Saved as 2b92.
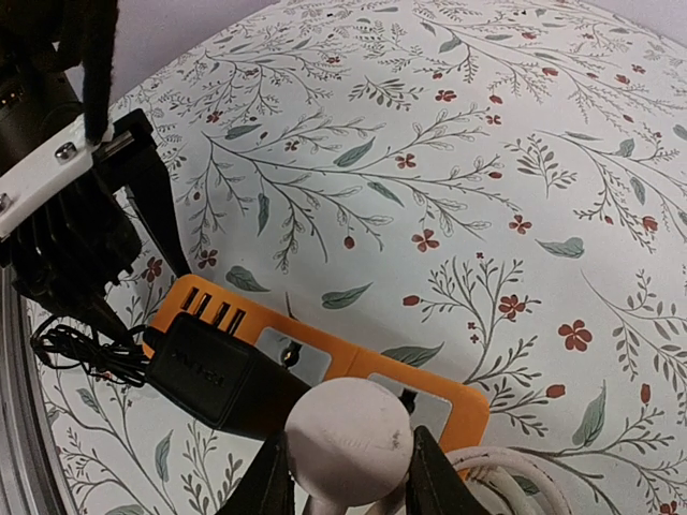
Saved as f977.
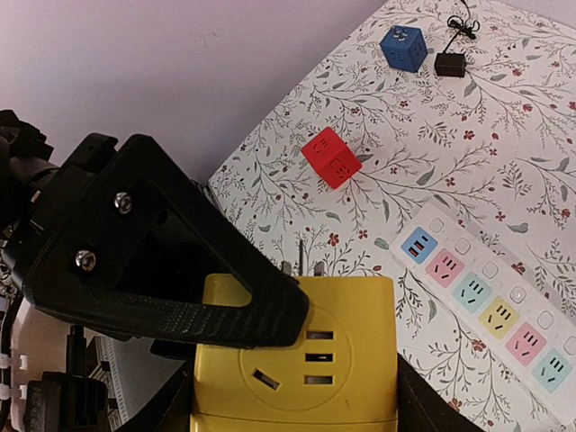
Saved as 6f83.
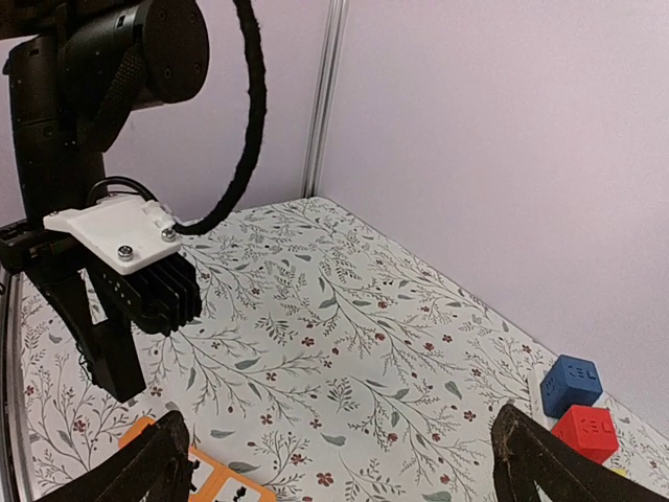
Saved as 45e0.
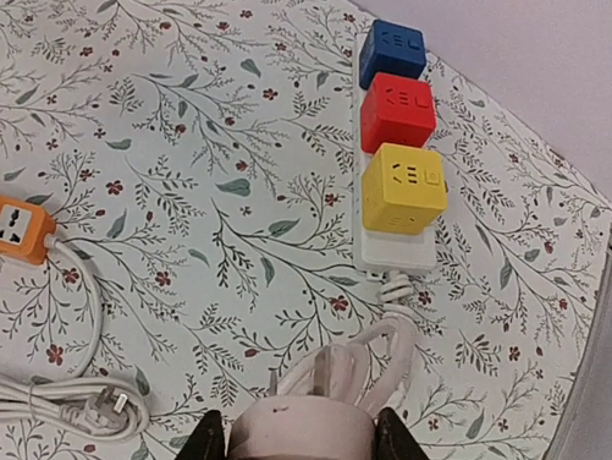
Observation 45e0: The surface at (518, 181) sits 49 centimeters from the camera.
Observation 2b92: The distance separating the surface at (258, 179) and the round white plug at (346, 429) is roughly 20 centimeters.
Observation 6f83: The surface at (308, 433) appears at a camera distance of 35 centimeters.
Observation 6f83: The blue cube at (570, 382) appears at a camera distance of 34 centimeters.
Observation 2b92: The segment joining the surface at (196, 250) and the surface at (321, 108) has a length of 15 centimeters.
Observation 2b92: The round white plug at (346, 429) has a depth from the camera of 9 centimeters.
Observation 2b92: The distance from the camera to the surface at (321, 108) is 28 centimeters.
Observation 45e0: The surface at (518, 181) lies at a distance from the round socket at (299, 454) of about 51 centimeters.
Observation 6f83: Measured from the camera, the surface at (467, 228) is 61 centimeters away.
